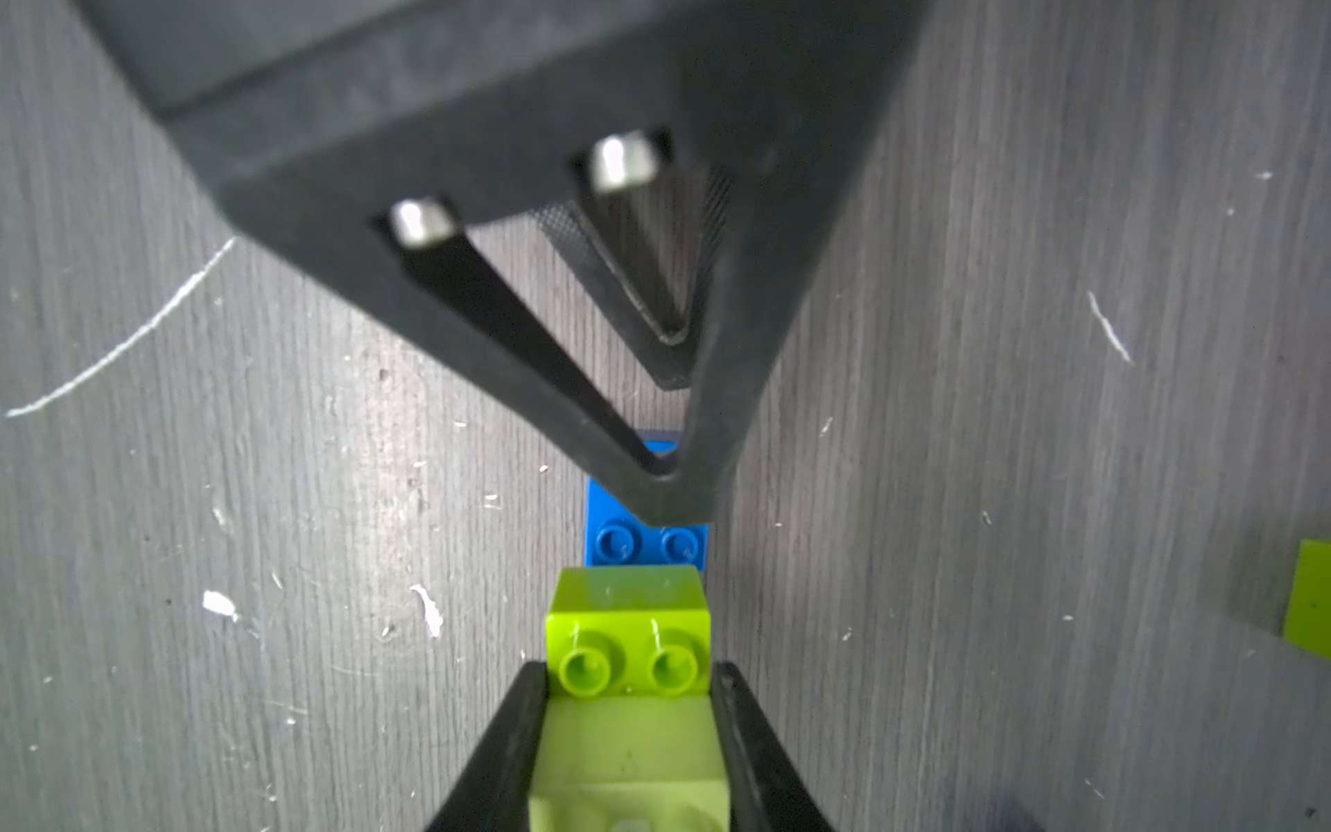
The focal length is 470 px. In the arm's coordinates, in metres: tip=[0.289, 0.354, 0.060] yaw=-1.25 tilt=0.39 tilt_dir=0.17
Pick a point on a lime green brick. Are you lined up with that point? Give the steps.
Lime green brick: at (631, 619)
Where the gripper would land: (647, 685)
Gap right in the picture ~ -0.003 m
Gap up in the picture ~ 0.016 m
Picture right, in the arm's axes = (cos(yaw), sin(yaw)) = (cos(-1.25), sin(-1.25)) = (0.315, -0.949)
Picture up, in the arm's axes = (-sin(yaw), cos(yaw)) = (0.949, 0.315)
Move = gap right * picture right + gap up * picture up = -0.003 * (0.315, -0.949) + 0.016 * (0.949, 0.315) = (0.014, 0.008) m
Target = tip + move = (0.289, 0.354) + (0.014, 0.008) = (0.303, 0.362) m
Distance to move = sqrt(0.014**2 + 0.008**2) = 0.016 m
Lined up (within 0.02 m)? 0.016 < 0.02, so yes
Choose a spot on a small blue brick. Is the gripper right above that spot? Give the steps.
Small blue brick: at (621, 541)
Where the gripper would land: (647, 685)
Gap right in the picture ~ -0.005 m
Gap up in the picture ~ 0.021 m
Picture right, in the arm's axes = (cos(yaw), sin(yaw)) = (cos(-1.25), sin(-1.25)) = (0.315, -0.949)
Picture up, in the arm's axes = (-sin(yaw), cos(yaw)) = (0.949, 0.315)
Move = gap right * picture right + gap up * picture up = -0.005 * (0.315, -0.949) + 0.021 * (0.949, 0.315) = (0.018, 0.011) m
Target = tip + move = (0.289, 0.354) + (0.018, 0.011) = (0.307, 0.365) m
Distance to move = sqrt(0.018**2 + 0.011**2) = 0.021 m
Lined up (within 0.02 m)? 0.021 >= 0.02, so no
